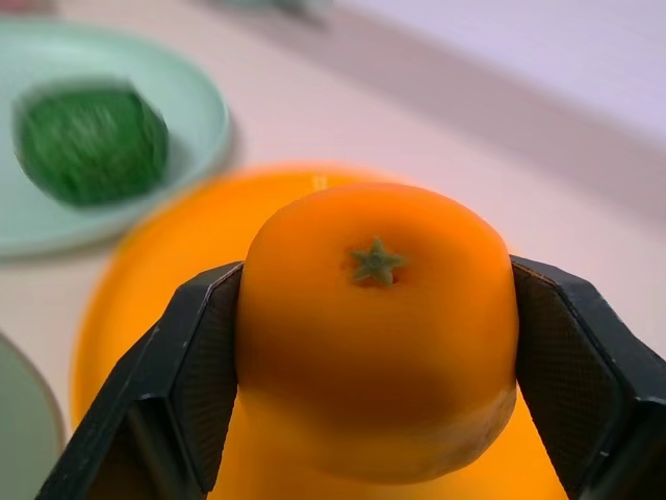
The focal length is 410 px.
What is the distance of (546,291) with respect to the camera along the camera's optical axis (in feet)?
0.247

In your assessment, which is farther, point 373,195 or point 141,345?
point 373,195

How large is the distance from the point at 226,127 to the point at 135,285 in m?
0.125

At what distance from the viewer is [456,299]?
77 millimetres

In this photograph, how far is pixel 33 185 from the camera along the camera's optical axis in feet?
0.659

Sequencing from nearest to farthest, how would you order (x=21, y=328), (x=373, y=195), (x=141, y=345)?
(x=141, y=345)
(x=373, y=195)
(x=21, y=328)

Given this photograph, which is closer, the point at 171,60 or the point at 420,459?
the point at 420,459

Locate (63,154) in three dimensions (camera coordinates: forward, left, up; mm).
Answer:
(180, 117, 42)

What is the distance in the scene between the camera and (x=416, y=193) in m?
0.093

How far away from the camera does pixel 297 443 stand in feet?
0.258

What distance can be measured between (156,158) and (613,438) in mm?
209

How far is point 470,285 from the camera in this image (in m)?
0.079

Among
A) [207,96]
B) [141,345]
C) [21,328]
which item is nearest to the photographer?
[141,345]

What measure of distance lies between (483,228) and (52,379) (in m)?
0.154

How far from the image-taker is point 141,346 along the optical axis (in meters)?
0.064

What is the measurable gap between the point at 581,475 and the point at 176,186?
0.200 meters

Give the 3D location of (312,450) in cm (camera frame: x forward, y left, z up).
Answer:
(7.8, 0.3, -3.8)

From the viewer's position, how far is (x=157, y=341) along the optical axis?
0.065 m

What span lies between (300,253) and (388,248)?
0.059 ft

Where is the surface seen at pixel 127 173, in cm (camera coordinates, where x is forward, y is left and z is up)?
(19.5, 9.6, 3.7)

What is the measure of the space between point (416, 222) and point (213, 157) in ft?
0.579

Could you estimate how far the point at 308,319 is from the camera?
7.5 centimetres

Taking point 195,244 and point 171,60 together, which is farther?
point 171,60
